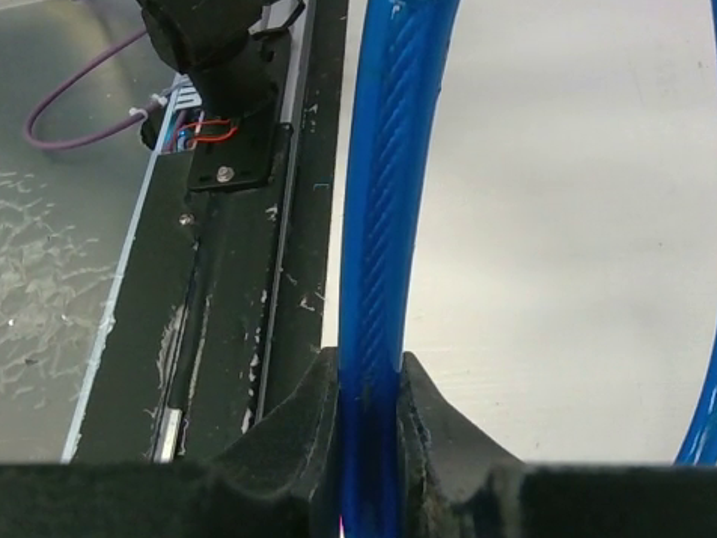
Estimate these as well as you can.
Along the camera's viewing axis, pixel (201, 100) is 0.52m out.
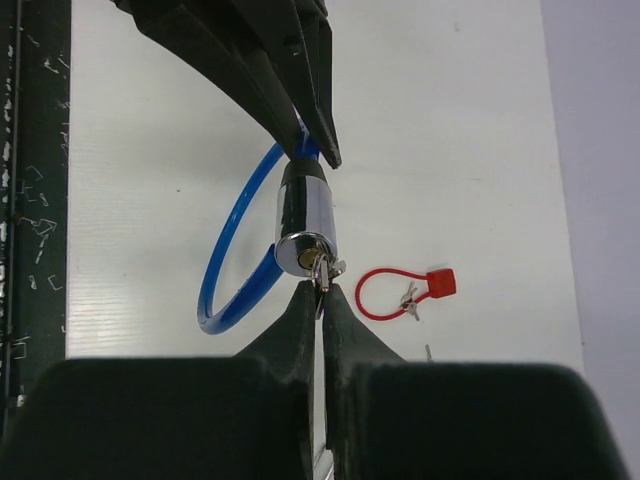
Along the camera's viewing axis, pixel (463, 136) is 0.56m out.
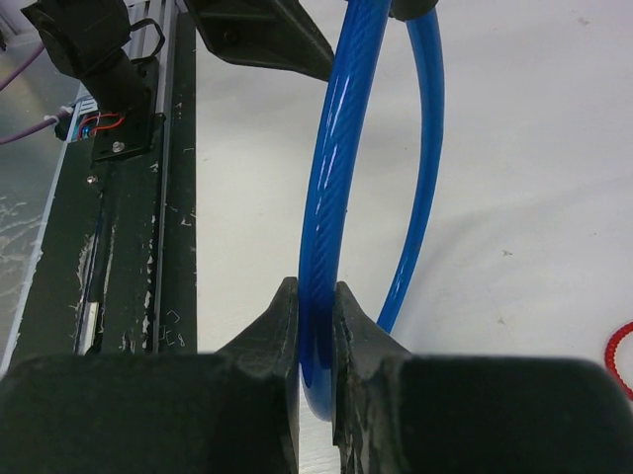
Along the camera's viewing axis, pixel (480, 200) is 0.35m out.
